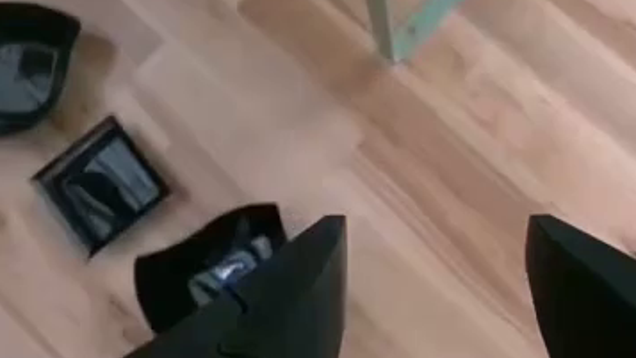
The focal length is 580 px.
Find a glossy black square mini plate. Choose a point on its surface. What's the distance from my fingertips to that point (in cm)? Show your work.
Where the fingertips would meet: pixel (447, 235), depth: about 10.9 cm
Glossy black square mini plate: pixel (100, 182), depth: about 34.2 cm
Ahead = object depth - fingertip depth = 34.2 - 10.9 = 23.3 cm
Right of the fingertips: about -18.2 cm
Down from the fingertips: about 0.8 cm
Straight-line distance = sqrt(ahead^2 + right^2 + down^2) = sqrt(23.3^2 + (-18.2)^2 + 0.8^2) = 29.6 cm
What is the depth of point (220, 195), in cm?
34.9
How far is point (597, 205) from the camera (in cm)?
34.1
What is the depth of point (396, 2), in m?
0.367
